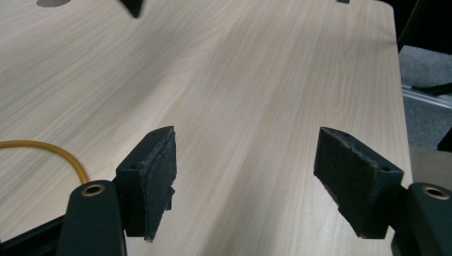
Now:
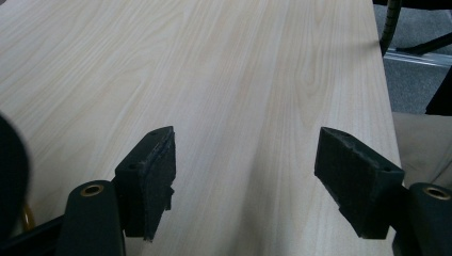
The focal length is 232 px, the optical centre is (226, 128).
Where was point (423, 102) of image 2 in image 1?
[435, 142]
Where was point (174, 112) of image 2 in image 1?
[213, 113]
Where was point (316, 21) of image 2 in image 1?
[343, 51]
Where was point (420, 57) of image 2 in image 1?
[436, 98]
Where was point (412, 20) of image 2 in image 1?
[430, 62]
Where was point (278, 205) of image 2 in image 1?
[301, 204]
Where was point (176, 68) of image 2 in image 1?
[216, 76]
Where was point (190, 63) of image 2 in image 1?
[229, 73]
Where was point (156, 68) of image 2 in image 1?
[198, 74]
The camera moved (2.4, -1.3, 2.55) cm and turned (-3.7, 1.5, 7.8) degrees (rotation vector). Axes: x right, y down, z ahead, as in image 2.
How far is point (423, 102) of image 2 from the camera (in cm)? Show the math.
Match in image 1: (435, 142)
Lens distortion: small
Without the rotation = (435, 142) rotated by (3.7, -1.5, -7.8) degrees = (424, 99)
Shift in y = 99 - 102 = -3 px, too small to triangulate
Depth ≈ 103.2 cm
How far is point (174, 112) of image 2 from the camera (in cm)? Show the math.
Match in image 1: (213, 113)
Lens distortion: small
Without the rotation = (213, 113) rotated by (3.7, -1.5, -7.8) degrees = (204, 100)
Shift in x = 204 - 174 = 30 px
Pixels from centre = 204 - 226 = -22 px
Depth = (focal length × move right - pixels from centre × move ahead) / shift = (232 × 2.4 - (-22) × 2.55) / 30 = (556.8 - (-56.1)) / 30 = 612.9 / 30 = 20.4 cm
